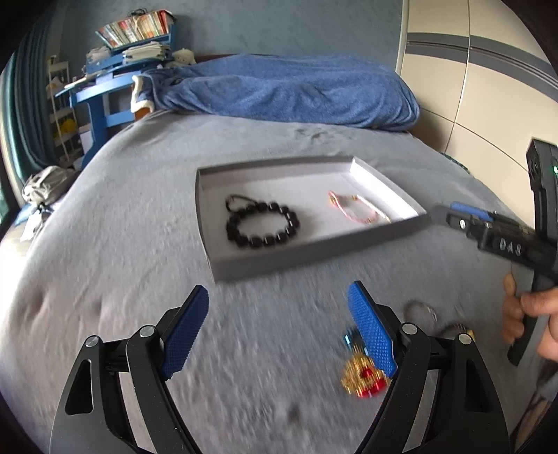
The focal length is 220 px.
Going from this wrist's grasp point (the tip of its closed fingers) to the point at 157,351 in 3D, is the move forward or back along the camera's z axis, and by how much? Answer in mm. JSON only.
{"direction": "back", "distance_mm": 68}

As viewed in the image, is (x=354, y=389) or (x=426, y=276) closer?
(x=354, y=389)

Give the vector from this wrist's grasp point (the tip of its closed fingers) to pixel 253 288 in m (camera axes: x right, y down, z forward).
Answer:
(-0.024, 0.018, 0.063)

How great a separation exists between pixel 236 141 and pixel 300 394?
529 mm

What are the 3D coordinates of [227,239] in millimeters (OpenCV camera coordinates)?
(-58, 9, 236)

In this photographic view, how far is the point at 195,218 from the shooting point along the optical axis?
0.264 metres

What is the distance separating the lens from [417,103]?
31.51 inches

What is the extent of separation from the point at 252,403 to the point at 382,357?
4.10 inches

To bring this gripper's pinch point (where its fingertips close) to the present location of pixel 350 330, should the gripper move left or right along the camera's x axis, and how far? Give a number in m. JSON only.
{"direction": "right", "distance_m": 0.061}

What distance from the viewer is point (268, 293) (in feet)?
0.626

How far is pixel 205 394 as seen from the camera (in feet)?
0.377

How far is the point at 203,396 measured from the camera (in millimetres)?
113

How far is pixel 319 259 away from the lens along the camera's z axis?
0.220m

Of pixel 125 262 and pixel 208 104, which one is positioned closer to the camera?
pixel 125 262

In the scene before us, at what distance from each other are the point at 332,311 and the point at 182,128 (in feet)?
2.279

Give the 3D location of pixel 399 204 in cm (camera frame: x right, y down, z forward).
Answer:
(19.3, -4.2, 30.5)

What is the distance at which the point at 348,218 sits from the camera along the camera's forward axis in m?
0.286

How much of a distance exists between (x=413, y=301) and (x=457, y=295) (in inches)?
3.15

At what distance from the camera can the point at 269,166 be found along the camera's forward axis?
339 mm

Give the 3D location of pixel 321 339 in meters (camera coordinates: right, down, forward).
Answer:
(0.034, 0.089, 0.158)

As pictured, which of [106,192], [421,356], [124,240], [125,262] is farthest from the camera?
[106,192]

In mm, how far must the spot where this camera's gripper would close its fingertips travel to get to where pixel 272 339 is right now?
58

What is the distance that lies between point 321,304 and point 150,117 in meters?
0.844

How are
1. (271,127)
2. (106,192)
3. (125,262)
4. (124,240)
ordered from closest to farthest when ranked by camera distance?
(125,262)
(124,240)
(106,192)
(271,127)

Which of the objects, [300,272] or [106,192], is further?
[106,192]

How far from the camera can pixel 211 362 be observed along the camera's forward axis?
0.136m

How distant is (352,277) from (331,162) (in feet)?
0.794
